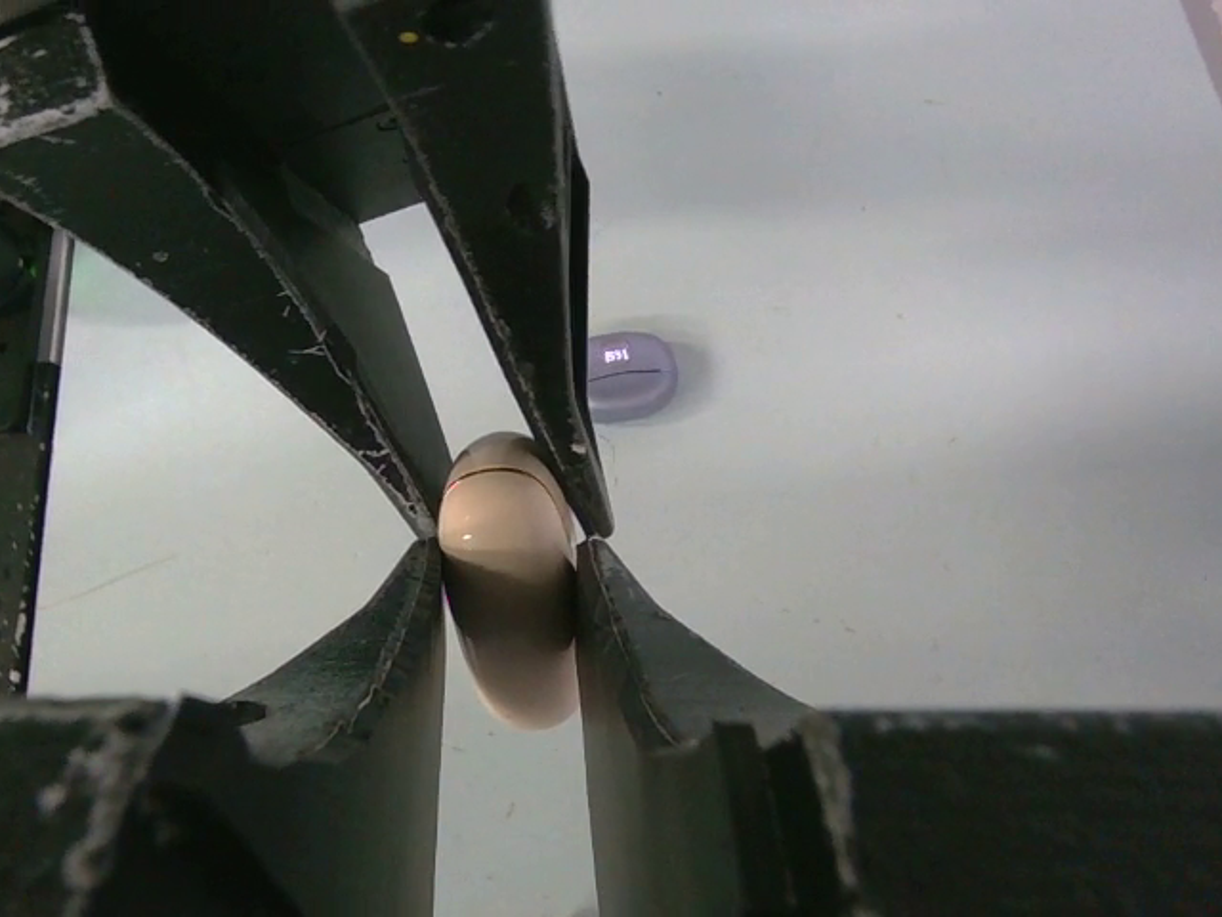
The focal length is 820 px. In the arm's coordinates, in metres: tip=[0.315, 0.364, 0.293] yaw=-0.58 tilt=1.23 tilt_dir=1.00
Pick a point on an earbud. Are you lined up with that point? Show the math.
Earbud: pixel (503, 514)
Spot straight below the gripper: (515, 556)
Error right in the picture: about -0.002 m
Error up in the picture: about 0.003 m
Picture right, in the arm's axes = (cos(yaw), sin(yaw)) = (cos(-0.58), sin(-0.58)) = (0.836, -0.548)
Picture up, in the arm's axes = (-sin(yaw), cos(yaw)) = (0.548, 0.836)
Move = error right * picture right + error up * picture up = -0.002 * (0.836, -0.548) + 0.003 * (0.548, 0.836) = (0.000, 0.004) m
Goal = tip + move = (0.315, 0.364) + (0.000, 0.004) = (0.315, 0.368) m
Length of the move = sqrt(0.000^2 + 0.004^2) = 0.004 m
Lined up (within 0.02 m)? 0.004 < 0.02, so yes
